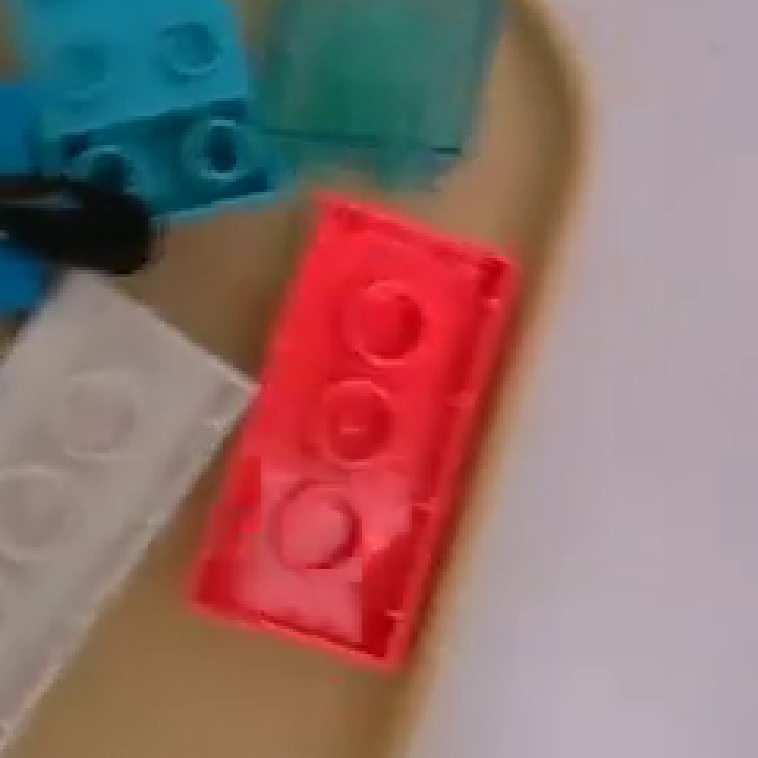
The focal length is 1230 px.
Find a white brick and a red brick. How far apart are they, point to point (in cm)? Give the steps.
White brick: pixel (42, 523), depth: about 17.3 cm
Red brick: pixel (356, 423), depth: about 18.6 cm
Offset in the image plane: about 4.5 cm
Depth offset = 18.6 - 17.3 = 1.3 cm
Straight-line distance = sqrt(offset in the image plane^2 + depth offset^2) = sqrt(4.5^2 + 1.3^2) = 4.7 cm
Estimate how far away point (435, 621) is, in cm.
18.5
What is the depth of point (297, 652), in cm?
18.7
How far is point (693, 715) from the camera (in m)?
0.201
